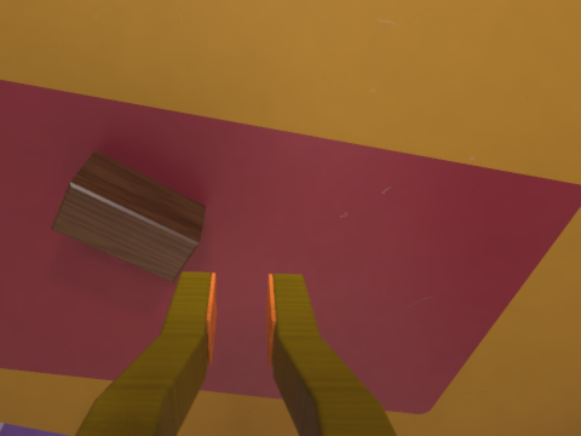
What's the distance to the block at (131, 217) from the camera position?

~216 mm

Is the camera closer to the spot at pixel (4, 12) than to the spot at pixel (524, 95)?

yes

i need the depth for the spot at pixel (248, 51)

~217 mm

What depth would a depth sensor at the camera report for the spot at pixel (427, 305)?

~334 mm

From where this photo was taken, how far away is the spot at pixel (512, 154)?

~266 mm

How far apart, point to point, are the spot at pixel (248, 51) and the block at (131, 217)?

~110 mm

